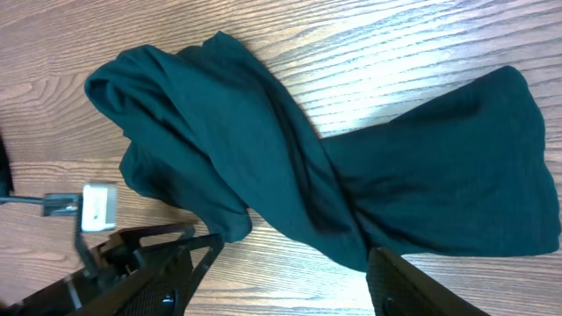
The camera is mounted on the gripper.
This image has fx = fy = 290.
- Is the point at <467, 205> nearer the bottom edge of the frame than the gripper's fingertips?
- No
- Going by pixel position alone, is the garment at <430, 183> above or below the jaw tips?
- Above
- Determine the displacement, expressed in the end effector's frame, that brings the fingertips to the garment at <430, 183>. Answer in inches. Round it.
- 5 inches to the right; 2 inches down; 6 inches forward
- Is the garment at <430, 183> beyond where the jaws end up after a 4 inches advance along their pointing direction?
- Yes
